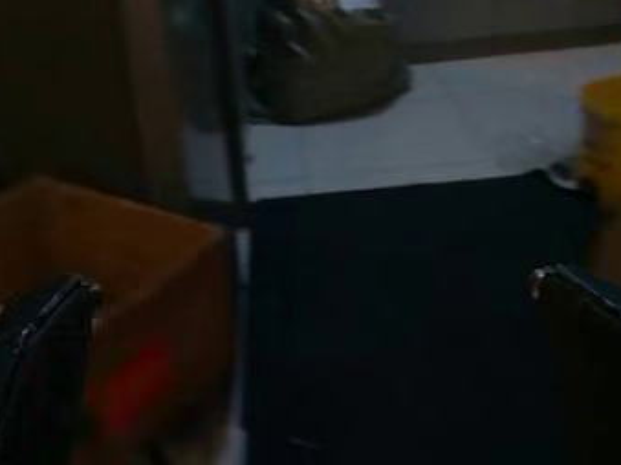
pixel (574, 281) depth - 0.104 m
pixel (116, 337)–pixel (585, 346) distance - 0.664 m
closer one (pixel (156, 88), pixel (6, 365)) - pixel (6, 365)
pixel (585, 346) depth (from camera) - 0.098 m
